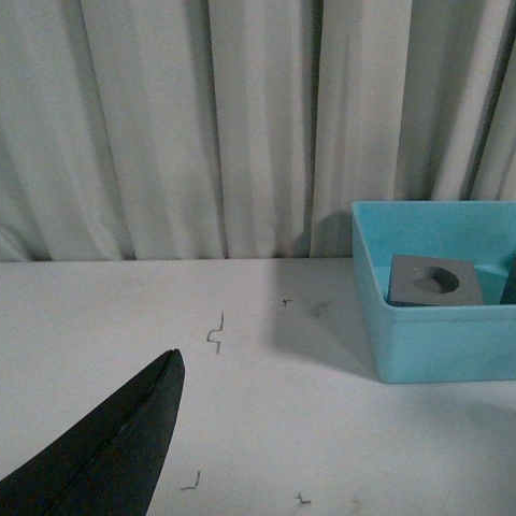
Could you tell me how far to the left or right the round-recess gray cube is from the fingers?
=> right 12.6 centimetres
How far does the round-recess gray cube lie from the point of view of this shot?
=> 46.5 centimetres
